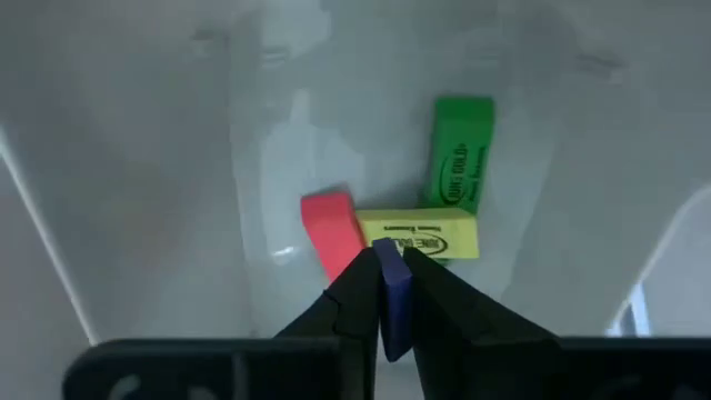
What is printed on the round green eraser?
It's not round; it's a slanted block with dark lettering.
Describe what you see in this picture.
A black gripper reaches into a pale grey container with smooth, shiny surfaces. Several colourful eraser-like blocks are grouped near the middle, some with dark printing on them. One block is between the gripper's fingers.
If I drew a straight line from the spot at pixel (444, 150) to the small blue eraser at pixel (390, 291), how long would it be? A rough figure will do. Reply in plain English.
roughly 7 cm
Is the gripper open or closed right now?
The gripper is closed on a small blue-purple block.
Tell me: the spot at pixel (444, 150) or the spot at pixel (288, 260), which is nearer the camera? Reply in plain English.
Looks like the spot at pixel (444, 150).
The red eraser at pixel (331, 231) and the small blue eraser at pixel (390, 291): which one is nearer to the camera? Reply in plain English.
The small blue eraser is nearer the lens.
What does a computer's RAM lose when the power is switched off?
The data stored in it.
